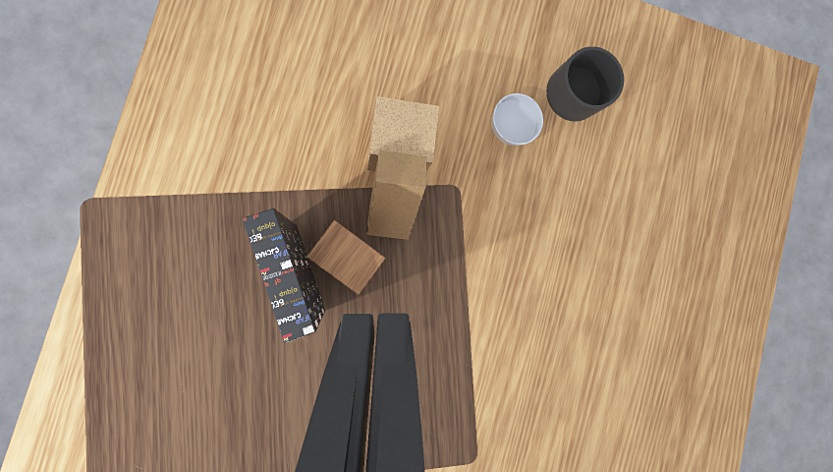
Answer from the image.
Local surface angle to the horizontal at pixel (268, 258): 0°
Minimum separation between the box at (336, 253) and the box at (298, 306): 0.3 in
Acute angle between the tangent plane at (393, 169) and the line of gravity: 64°
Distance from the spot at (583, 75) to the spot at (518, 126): 4.4 in
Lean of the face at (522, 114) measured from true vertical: 90°
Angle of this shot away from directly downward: 9°
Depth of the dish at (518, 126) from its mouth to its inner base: 0.5 in
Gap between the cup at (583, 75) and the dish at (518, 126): 0.9 in
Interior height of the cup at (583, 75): 1.9 in
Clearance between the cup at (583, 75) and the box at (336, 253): 11.5 in
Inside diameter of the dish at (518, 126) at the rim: 2.4 in
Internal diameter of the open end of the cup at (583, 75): 2.6 in
